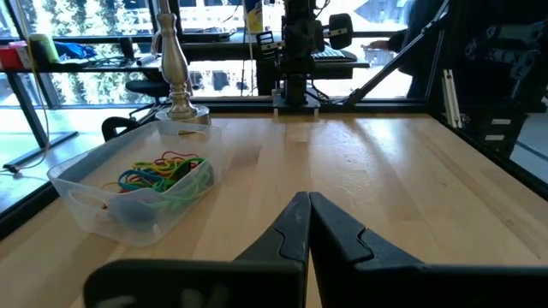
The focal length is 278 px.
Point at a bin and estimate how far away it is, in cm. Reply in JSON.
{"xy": [81, 199], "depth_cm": 30.9}
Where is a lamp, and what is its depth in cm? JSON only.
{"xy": [174, 81], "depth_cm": 57.2}
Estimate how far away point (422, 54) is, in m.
0.721
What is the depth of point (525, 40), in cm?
66.1
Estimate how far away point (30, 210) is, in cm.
37.2
